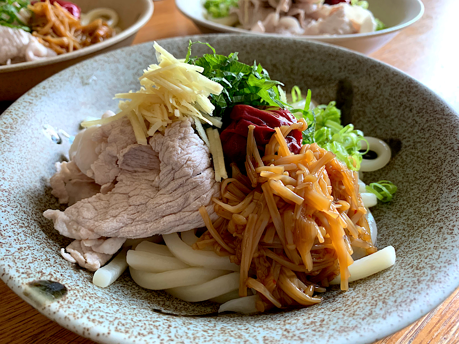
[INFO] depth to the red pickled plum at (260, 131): 202 mm
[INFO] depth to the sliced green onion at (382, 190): 230 mm
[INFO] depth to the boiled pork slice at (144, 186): 206 mm
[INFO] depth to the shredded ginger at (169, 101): 201 mm
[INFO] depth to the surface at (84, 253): 196 mm
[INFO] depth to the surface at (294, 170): 194 mm
